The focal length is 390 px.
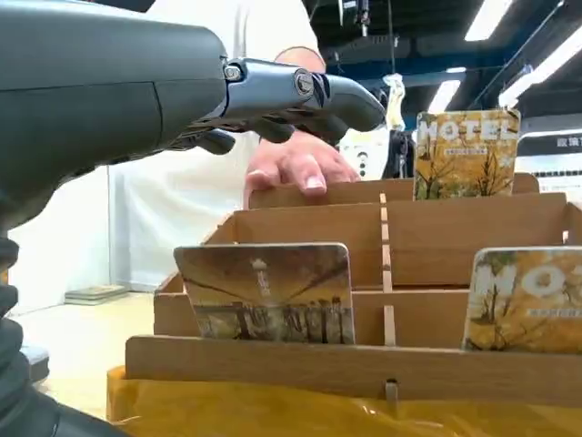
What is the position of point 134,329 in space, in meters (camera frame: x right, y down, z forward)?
(-0.179, 0.126, 0.438)

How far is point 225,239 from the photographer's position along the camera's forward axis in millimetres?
225

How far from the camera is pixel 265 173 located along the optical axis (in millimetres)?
262

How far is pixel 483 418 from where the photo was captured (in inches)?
4.12

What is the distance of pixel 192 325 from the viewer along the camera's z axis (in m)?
0.16

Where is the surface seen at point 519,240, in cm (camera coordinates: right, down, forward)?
(11.6, 1.1, 19.9)

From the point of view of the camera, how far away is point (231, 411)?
12.4 centimetres

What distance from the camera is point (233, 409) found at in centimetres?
12.4

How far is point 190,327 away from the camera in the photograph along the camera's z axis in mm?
160

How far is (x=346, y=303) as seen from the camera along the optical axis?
0.382ft

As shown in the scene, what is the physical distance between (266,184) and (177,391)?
0.15 m

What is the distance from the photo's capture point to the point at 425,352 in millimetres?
111

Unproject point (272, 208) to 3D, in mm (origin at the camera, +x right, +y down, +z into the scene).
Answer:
(-11, -6, 235)
